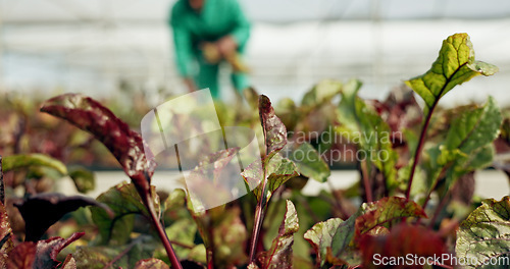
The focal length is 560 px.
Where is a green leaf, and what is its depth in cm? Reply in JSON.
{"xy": [366, 132], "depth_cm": 54.6}
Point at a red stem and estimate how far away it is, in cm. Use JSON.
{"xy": [419, 148], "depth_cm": 50.0}
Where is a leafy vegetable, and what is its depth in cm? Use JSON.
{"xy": [106, 133], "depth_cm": 38.0}
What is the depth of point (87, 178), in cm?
67.6
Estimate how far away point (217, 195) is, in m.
0.453
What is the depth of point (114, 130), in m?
0.381
